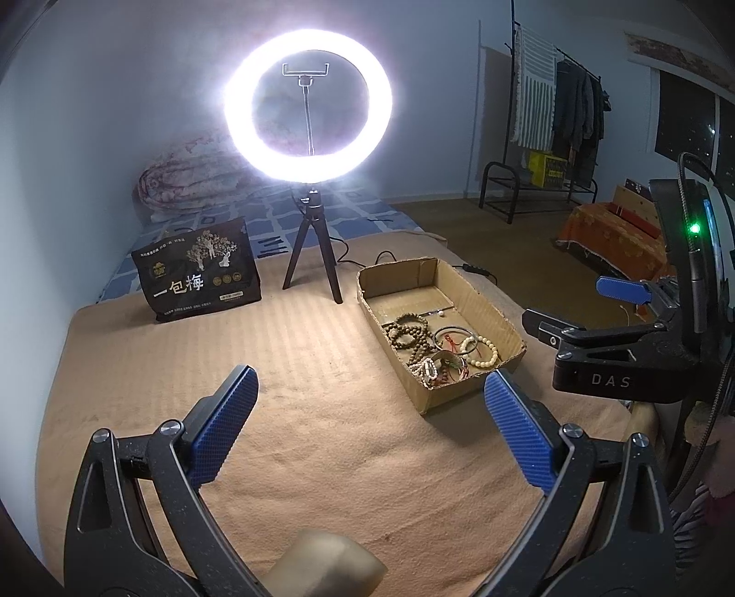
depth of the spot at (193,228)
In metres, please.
0.874
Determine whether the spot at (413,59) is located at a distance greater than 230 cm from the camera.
Nope.
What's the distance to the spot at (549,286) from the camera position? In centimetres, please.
114.8
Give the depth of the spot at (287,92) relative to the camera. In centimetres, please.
34.6
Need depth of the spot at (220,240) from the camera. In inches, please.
17.9
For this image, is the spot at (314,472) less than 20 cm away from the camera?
Nope.
